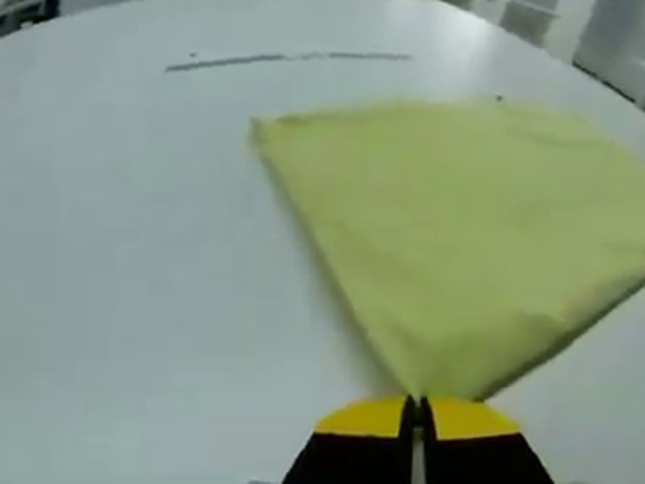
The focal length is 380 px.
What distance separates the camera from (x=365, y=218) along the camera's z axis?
0.192m

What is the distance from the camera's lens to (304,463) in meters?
0.076

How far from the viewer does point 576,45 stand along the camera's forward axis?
3.276 meters

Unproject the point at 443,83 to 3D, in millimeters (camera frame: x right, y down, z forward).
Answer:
(122, -169, 361)

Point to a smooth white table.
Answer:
(59, 263)

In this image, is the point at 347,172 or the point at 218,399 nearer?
the point at 218,399

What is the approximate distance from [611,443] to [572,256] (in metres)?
0.112

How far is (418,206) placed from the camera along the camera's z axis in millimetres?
203

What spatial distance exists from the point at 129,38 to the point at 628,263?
0.619 metres

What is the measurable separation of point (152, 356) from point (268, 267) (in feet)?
0.213

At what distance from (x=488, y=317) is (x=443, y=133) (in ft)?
0.549

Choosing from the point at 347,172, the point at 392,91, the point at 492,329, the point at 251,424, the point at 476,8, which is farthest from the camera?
the point at 476,8

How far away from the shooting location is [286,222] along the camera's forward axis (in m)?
0.189

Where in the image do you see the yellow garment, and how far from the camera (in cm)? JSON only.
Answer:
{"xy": [467, 222], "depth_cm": 19.7}

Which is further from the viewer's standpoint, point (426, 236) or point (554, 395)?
point (426, 236)

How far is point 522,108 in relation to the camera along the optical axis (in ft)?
1.100

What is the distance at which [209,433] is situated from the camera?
0.374ft

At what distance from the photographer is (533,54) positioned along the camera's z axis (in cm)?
58.6

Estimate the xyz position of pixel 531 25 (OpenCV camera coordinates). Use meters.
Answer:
(2.092, -2.354, 3.122)
